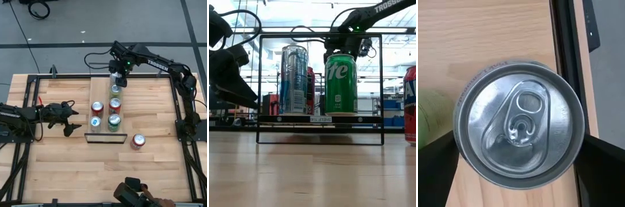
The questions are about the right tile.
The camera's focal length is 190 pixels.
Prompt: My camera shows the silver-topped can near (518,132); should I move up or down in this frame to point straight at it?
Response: up

